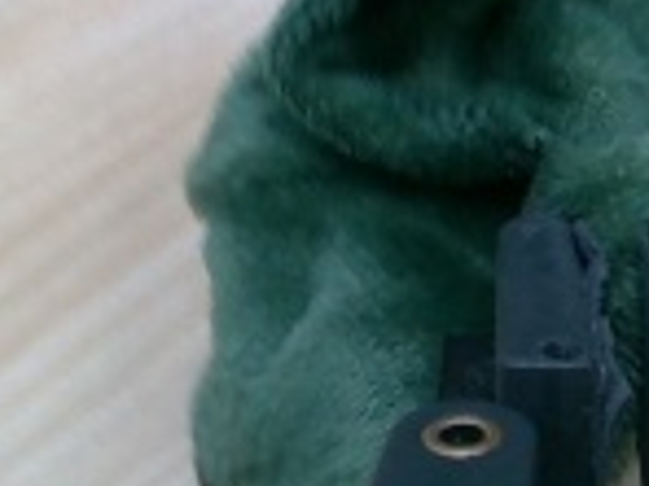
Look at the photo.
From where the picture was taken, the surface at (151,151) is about 21 cm away.
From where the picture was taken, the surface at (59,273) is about 20 cm away.
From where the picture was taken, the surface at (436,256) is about 12 cm away.
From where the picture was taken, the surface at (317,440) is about 11 cm away.
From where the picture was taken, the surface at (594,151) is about 11 cm away.
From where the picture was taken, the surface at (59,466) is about 18 cm away.
